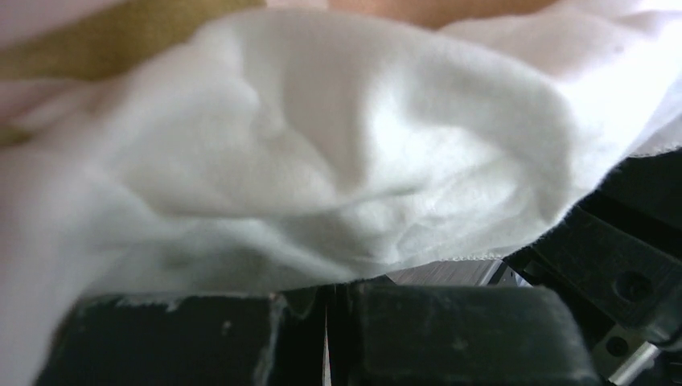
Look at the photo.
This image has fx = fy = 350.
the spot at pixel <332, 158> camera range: 62 millimetres.
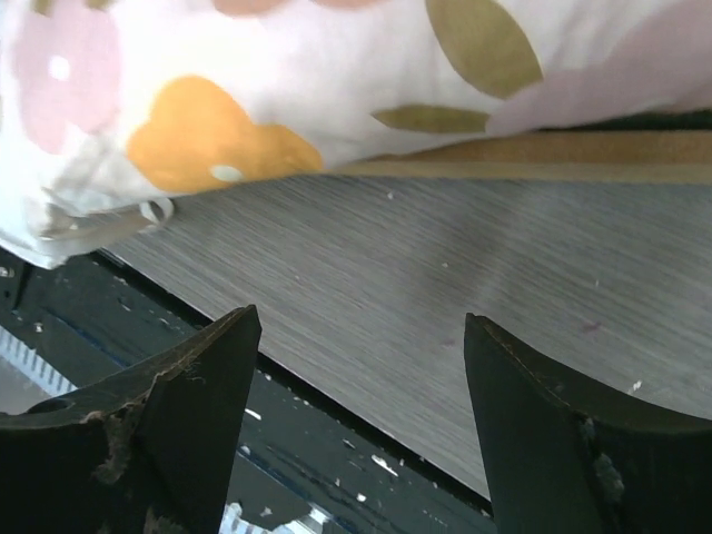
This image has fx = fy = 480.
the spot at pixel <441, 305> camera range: 266 millimetres.
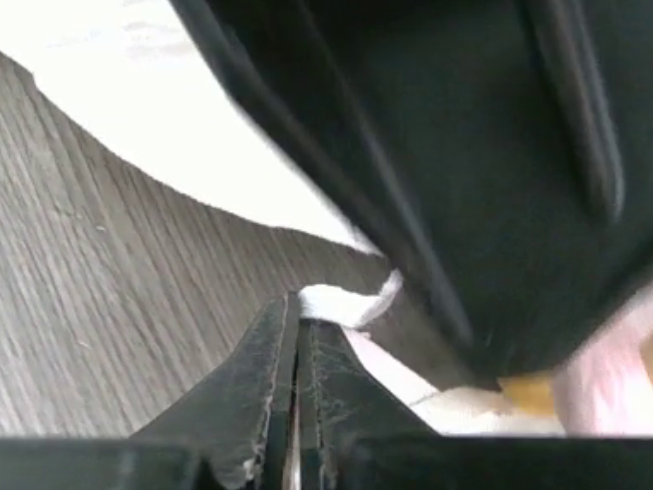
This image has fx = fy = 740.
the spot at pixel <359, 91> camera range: 70 millimetres.
